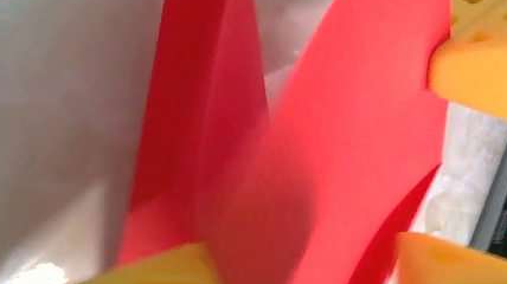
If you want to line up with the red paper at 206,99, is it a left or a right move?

left

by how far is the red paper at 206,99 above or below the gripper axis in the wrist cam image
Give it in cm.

up by 1.9

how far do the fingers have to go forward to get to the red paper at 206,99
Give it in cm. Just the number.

2.9

